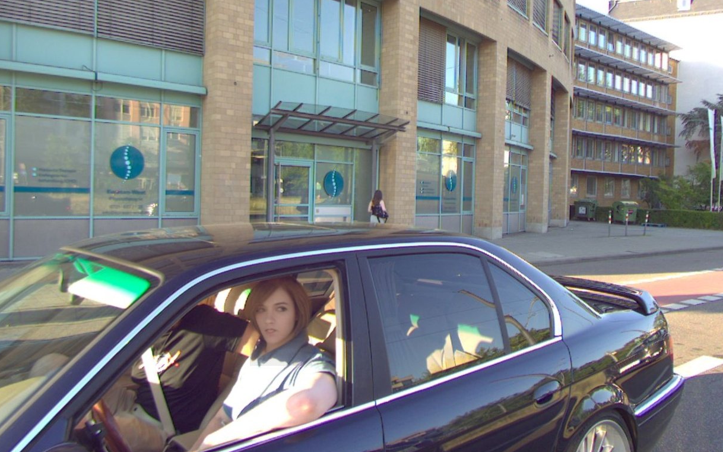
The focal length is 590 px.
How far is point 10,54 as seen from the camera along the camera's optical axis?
11206mm

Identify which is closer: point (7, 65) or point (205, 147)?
point (7, 65)

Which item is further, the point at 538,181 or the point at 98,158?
the point at 538,181

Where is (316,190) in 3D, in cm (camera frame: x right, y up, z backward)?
(-118, 89, -1549)

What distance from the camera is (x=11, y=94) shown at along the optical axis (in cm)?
1114

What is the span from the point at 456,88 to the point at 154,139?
35.0 feet

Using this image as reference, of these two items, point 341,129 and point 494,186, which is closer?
point 341,129

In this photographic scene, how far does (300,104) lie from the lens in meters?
13.3

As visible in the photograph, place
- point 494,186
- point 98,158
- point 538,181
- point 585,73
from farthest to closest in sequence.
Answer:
point 585,73, point 538,181, point 494,186, point 98,158

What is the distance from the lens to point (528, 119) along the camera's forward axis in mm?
25333

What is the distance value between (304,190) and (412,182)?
323 cm

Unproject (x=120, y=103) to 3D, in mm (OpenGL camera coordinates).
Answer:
(-5600, 2747, -13810)

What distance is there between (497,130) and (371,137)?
6384 mm

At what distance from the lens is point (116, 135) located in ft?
40.6

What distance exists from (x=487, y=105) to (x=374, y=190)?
25.9 feet

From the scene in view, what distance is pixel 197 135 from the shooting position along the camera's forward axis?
1340 centimetres

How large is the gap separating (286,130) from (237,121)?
5.27ft

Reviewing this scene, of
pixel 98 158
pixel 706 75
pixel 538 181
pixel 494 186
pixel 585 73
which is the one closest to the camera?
pixel 98 158

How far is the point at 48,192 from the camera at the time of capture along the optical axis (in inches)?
462

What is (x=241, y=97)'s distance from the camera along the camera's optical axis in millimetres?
13144

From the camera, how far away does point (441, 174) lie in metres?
19.3

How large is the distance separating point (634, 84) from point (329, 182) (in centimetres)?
4614

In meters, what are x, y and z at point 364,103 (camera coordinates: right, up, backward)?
(0.11, 3.36, -16.56)
